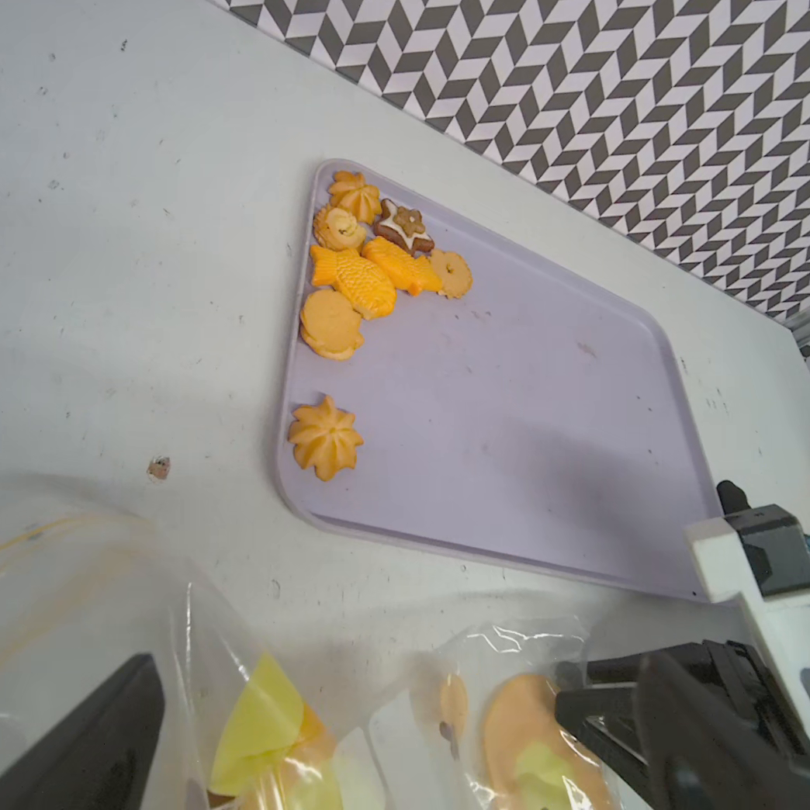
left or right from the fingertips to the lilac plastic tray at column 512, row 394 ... Right.
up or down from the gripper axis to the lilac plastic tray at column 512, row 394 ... Down.
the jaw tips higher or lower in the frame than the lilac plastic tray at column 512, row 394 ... Lower.
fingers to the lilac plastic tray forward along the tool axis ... 292 mm.
